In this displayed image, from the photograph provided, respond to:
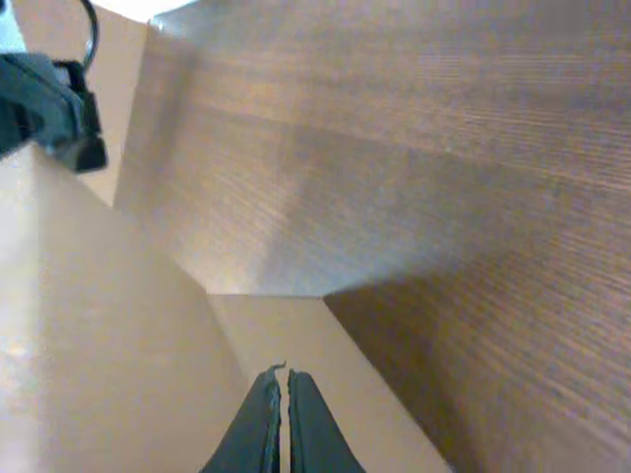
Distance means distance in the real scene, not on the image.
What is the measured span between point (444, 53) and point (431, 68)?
0.039ft

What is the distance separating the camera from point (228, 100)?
1.689 ft

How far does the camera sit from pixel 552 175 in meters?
0.22

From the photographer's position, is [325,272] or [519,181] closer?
[519,181]

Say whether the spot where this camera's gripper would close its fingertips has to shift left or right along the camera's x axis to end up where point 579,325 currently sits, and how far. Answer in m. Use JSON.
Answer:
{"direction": "right", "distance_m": 0.127}

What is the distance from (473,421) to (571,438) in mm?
47

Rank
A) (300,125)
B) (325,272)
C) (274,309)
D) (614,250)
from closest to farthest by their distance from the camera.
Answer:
1. (614,250)
2. (274,309)
3. (325,272)
4. (300,125)

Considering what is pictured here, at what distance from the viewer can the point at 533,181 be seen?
225 millimetres

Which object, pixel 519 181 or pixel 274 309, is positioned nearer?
pixel 519 181

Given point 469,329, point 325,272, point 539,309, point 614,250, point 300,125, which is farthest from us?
point 300,125

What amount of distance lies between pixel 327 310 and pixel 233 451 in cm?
26.9

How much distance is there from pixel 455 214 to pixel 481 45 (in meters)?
0.10

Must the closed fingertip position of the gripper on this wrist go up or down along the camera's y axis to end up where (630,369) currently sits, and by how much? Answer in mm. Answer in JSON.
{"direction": "down", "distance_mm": 21}

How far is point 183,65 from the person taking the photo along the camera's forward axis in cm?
65.1

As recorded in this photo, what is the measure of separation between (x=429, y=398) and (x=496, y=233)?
105 millimetres

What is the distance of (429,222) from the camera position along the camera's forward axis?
10.68 inches

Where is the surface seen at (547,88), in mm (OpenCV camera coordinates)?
(118, -76, 224)

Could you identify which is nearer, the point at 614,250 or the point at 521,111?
the point at 614,250

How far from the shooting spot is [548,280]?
21.5cm

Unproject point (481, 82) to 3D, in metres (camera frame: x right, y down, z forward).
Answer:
(0.096, -0.090, 0.254)

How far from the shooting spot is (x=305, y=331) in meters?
0.28

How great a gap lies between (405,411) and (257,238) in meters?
0.22

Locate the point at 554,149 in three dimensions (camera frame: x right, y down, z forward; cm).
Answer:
(11.8, -4.3, 21.9)

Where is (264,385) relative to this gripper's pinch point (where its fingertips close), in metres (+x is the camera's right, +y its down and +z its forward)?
(-0.003, -0.006, -0.013)

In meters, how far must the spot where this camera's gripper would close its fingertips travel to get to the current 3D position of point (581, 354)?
0.17

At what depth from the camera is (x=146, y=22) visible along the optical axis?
84.5 cm

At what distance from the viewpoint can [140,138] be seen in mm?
802
